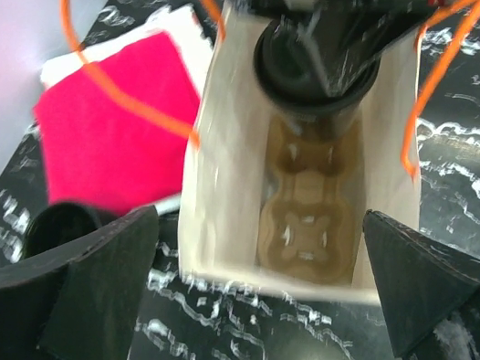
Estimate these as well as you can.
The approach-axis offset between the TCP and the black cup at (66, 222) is 12.2 centimeters.
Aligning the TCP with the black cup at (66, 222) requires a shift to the left.
